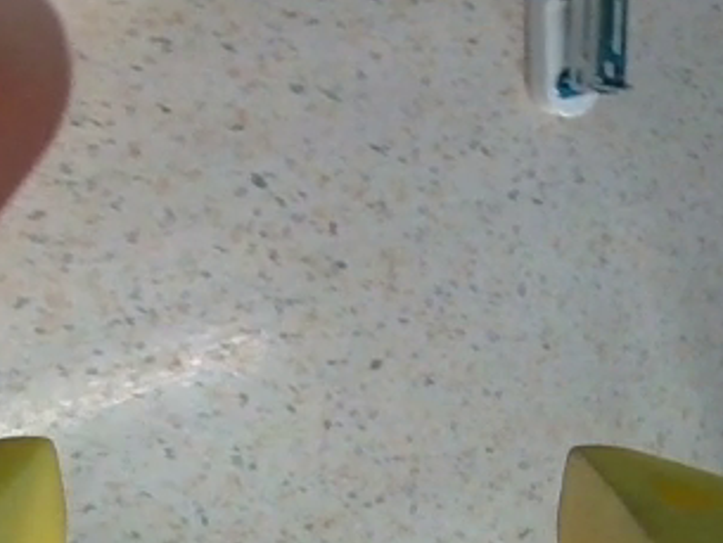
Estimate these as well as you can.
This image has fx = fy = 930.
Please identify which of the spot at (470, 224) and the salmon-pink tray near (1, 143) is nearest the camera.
salmon-pink tray near (1, 143)
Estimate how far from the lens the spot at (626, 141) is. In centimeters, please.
33.1
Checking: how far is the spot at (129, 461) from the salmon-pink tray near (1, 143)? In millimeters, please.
104
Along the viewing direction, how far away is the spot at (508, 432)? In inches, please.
13.1
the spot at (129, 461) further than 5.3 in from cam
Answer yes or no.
Yes
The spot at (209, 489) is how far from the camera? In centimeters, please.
25.9
